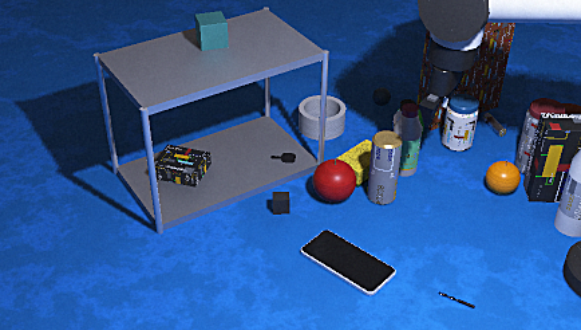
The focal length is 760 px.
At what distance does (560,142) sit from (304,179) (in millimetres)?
467

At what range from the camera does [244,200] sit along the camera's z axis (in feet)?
4.607

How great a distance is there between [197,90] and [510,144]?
2.268ft

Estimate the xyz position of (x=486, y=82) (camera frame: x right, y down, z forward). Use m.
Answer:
(0.412, -0.173, 1.598)

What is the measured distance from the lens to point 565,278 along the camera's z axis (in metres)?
1.243

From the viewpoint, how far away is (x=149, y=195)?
1.391m

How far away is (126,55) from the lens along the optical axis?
1.309 m

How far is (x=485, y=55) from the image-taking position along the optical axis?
5.082ft

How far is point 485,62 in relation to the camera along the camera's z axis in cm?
156.0

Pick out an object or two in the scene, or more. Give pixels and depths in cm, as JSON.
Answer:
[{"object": "can", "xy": [384, 167], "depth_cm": 134.1}, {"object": "bottle", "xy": [410, 137], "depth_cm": 141.1}]

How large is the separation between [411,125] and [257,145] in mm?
314

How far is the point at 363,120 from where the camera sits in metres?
1.620

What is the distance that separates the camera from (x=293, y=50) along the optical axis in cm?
132.8

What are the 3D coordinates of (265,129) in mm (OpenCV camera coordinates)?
(-51, -73, 1563)
